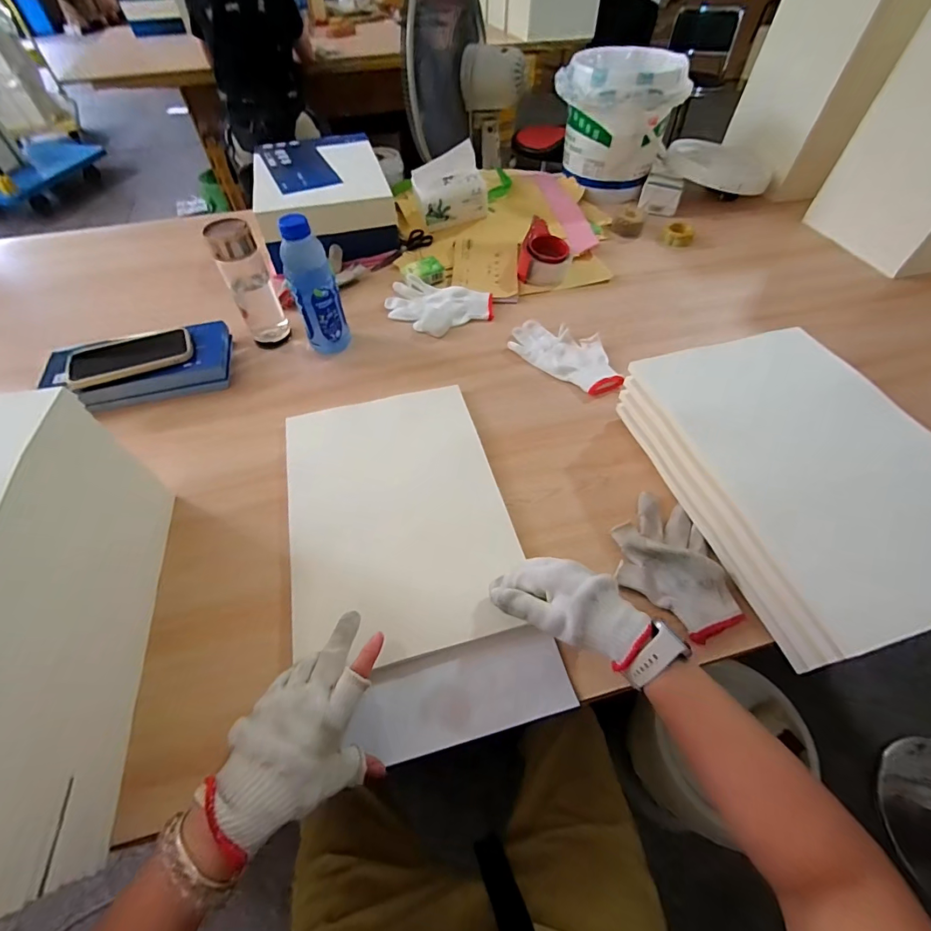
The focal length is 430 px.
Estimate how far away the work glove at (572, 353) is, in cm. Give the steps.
Edges: (513, 329), (623, 381)
True size: about 20.1 cm
Size in the image = sqrt((623 - 513)^2 + (381 - 329)^2) = 122 px
Depth = focal length * true size / size in the image = 430 * 20.1 / 122 = 70.8 cm
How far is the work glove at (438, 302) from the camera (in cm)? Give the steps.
Edges: (390, 296), (489, 320)
True size: about 18.7 cm
Size in the image = sqrt((489 - 390)^2 + (320 - 296)^2) = 102 px
Depth = focal length * true size / size in the image = 430 * 18.7 / 102 = 78.8 cm
